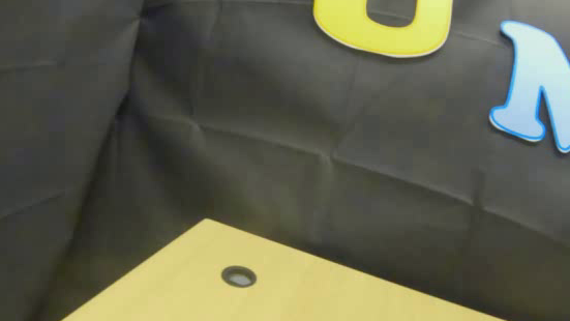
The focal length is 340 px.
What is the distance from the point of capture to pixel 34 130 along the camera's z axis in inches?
25.40

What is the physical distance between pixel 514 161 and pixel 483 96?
179mm

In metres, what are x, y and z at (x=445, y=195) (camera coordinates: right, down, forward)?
(0.375, 0.070, 0.702)

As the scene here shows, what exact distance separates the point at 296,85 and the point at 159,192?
55.0cm

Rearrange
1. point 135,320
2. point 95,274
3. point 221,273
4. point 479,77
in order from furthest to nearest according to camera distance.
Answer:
point 95,274 → point 479,77 → point 221,273 → point 135,320

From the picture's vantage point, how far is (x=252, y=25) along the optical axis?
2.769 ft

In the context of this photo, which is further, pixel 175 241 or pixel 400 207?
pixel 400 207

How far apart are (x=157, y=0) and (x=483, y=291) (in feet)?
4.48

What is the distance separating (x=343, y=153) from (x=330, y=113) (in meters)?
0.12

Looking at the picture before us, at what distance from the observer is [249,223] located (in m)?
0.87

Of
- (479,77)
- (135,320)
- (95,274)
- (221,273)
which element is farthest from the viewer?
(95,274)

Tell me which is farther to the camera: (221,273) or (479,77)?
(479,77)

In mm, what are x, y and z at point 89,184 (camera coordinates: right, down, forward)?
(-596, 54, 883)

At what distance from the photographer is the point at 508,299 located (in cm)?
62.9

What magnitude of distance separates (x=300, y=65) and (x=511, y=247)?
0.72m

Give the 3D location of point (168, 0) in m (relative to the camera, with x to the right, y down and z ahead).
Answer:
(-0.349, -0.634, 0.927)

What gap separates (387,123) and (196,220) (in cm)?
61.3

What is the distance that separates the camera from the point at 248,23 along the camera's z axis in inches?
33.39

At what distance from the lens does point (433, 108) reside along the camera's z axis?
0.71m

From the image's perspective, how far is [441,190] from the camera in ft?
2.31

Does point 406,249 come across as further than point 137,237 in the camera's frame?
No

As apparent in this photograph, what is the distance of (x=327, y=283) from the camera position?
1.896 ft

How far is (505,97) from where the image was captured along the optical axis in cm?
64.4
